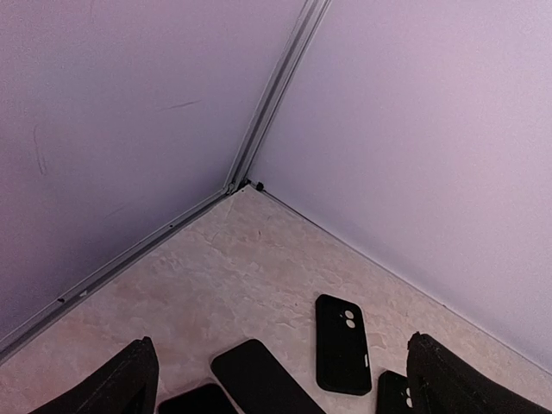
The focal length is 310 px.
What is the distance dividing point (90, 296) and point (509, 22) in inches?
29.28

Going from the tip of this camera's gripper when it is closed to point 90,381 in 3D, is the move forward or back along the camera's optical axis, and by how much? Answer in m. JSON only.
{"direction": "back", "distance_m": 0.032}

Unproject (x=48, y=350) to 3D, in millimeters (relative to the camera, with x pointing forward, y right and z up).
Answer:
(212, -219, -137)

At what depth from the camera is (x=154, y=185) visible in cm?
39.8

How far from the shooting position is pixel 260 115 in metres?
0.577

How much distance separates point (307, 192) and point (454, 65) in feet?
1.255

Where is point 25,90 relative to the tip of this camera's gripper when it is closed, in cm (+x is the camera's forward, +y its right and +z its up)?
(5.9, -18.0, 13.3)

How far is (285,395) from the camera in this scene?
28.3cm

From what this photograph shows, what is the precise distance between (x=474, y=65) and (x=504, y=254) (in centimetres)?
37.7

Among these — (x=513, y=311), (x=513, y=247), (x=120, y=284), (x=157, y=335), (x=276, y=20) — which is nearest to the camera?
(x=157, y=335)

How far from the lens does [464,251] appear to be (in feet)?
1.755

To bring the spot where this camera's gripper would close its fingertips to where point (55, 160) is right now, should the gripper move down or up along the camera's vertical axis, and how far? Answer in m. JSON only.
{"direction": "up", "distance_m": 0.092}

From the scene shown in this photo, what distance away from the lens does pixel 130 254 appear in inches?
15.48

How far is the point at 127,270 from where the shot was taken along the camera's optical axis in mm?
335

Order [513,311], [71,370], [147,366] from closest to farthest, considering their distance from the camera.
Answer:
[147,366], [71,370], [513,311]

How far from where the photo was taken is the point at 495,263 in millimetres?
514

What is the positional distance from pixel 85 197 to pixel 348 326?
371 mm

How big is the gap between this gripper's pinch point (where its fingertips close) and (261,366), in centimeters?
24.4

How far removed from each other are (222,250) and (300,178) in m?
0.254

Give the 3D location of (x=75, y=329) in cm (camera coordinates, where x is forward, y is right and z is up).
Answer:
(24.5, -20.4, -12.3)

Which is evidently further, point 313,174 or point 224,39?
point 313,174

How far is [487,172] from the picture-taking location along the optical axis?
18.42 inches

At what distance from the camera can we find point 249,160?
0.628 meters

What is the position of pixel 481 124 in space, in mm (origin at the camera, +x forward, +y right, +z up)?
(444, 364, 147)

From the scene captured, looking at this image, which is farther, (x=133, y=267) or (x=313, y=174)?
(x=313, y=174)

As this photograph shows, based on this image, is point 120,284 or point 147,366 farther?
point 120,284

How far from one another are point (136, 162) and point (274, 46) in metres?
0.308
